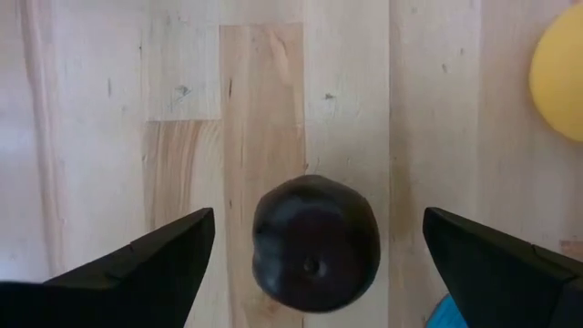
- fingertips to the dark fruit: 1.4 centimeters
